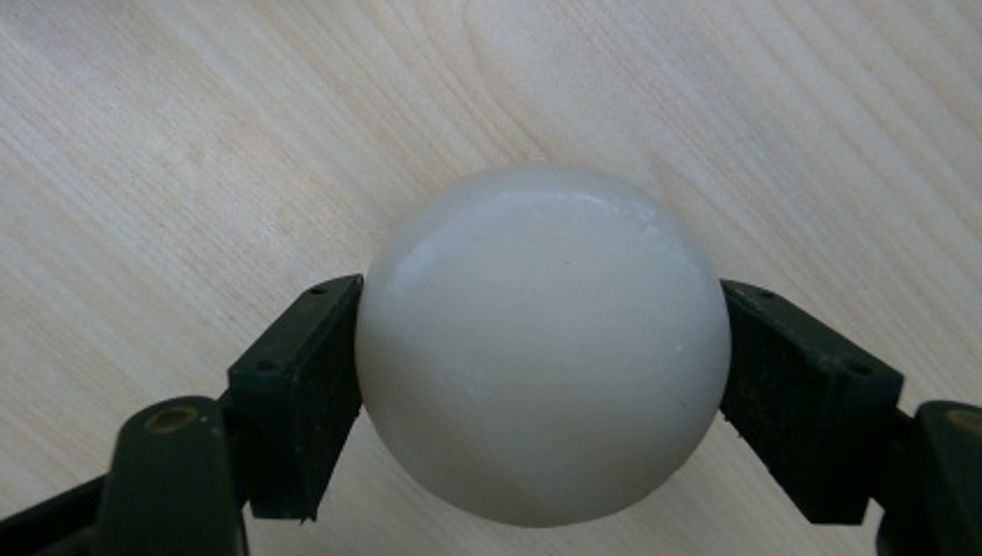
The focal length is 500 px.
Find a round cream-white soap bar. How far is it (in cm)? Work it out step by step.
Pixel: (543, 353)
Endpoints: (357, 345), (728, 345)
Size in pixels = 728 - 357 = 371 px
Real size ≈ 6.3 cm
Depth = focal length × real size / size in pixels = 500 × 6.3 / 371 = 8.5 cm
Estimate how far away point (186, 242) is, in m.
0.140
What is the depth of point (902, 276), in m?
0.148
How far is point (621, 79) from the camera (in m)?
0.136
